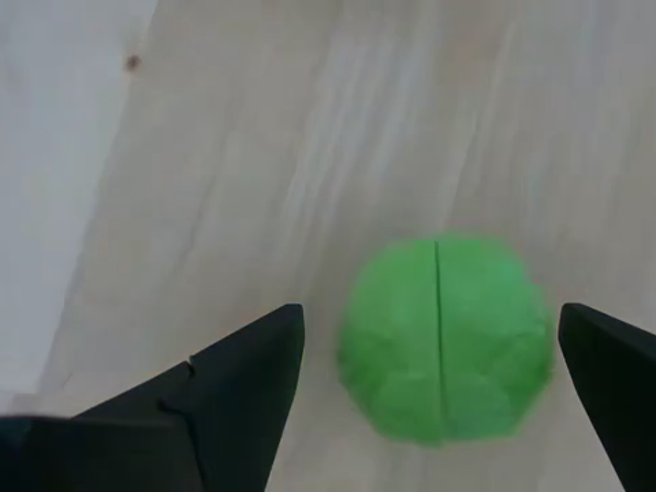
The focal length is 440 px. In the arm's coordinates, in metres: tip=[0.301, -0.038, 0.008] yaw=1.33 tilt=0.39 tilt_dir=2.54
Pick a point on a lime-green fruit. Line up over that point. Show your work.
Lime-green fruit: pixel (444, 350)
Where the gripper would land: (436, 327)
Gap right in the image ~ -0.004 m
Gap up in the image ~ -0.002 m
Image right, in the arm's axes = (cos(yaw), sin(yaw)) = (cos(1.33), sin(1.33)) = (0.238, 0.971)
Image up, in the arm's axes = (-sin(yaw), cos(yaw)) = (-0.971, 0.238)
Move = gap right * image right + gap up * image up = -0.004 * (0.238, 0.971) + (-0.002) * (-0.971, 0.238) = (0.001, -0.004) m
New position = tip + move = (0.301, -0.038) + (0.001, -0.004) = (0.302, -0.042) m
Distance to move = sqrt(0.001**2 + (-0.004)**2) = 0.004 m
Lined up before the move (within 0.02 m)? 0.004 < 0.02, so yes
